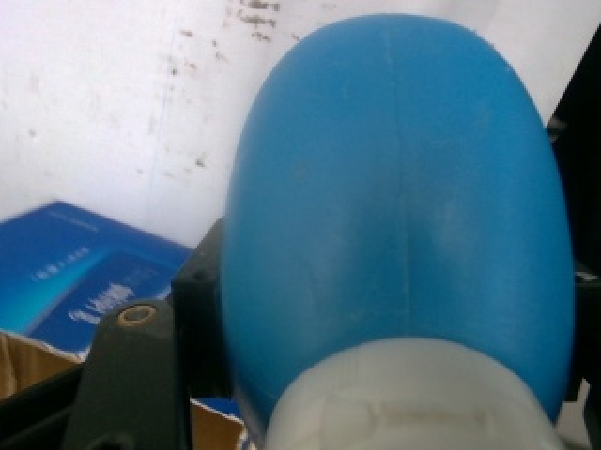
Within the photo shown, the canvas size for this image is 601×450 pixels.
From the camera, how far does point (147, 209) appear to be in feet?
1.276

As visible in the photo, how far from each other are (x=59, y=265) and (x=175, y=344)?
0.957 feet

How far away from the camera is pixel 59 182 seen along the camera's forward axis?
0.395 meters

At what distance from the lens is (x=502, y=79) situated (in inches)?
2.83

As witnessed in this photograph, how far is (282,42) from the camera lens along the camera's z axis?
31.5cm

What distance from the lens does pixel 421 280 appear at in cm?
6.2

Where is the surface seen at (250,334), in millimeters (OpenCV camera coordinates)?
(-8, 19, 70)

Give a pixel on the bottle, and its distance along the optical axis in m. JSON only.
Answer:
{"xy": [400, 188], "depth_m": 0.065}

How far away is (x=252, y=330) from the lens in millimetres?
70

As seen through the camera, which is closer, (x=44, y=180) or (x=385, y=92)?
(x=385, y=92)

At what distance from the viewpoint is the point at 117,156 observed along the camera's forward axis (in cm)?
37.5

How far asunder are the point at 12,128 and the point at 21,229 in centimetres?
10.6

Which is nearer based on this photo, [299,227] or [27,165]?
[299,227]

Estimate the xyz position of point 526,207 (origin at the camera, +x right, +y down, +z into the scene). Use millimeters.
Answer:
(38, -3, 65)

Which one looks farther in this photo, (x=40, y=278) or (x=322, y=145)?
(x=40, y=278)

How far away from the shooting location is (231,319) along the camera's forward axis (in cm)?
7.5

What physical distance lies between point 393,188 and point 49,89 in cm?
39.1

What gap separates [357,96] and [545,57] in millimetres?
294
